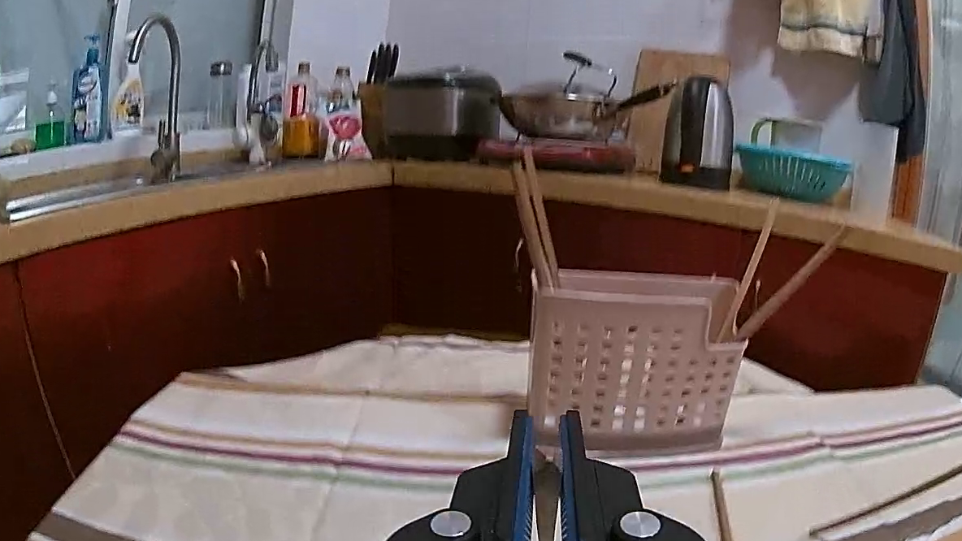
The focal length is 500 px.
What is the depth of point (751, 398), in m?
0.51
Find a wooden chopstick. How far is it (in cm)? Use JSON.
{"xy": [730, 323], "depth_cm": 43.2}
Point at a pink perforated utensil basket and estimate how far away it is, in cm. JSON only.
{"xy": [626, 352], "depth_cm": 38.4}
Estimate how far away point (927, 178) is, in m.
1.20
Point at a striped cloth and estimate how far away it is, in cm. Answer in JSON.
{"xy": [147, 521], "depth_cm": 25.1}
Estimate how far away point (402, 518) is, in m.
0.32
